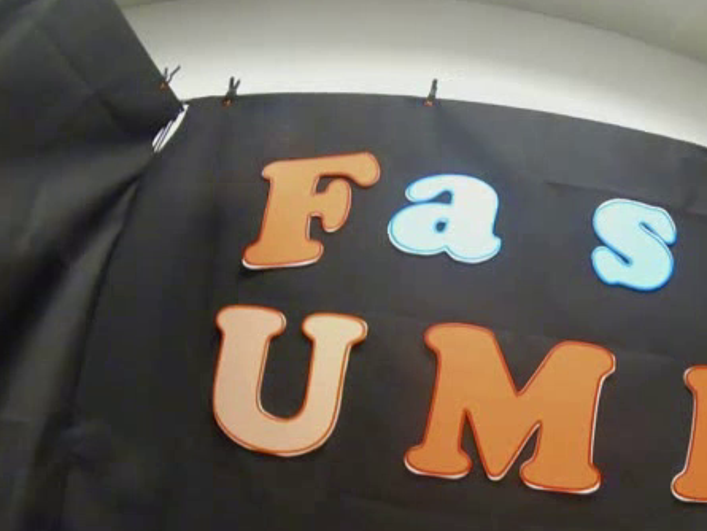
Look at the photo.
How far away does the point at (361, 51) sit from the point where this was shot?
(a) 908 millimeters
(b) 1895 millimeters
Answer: (b)
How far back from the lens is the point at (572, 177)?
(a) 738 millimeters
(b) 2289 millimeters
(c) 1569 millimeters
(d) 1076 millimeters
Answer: (d)
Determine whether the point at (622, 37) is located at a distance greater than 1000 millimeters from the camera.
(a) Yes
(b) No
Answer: (a)
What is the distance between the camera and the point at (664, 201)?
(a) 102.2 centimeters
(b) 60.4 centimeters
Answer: (a)
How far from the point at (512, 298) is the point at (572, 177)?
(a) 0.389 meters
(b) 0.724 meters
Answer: (a)
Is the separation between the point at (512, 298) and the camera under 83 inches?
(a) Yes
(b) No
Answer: (a)
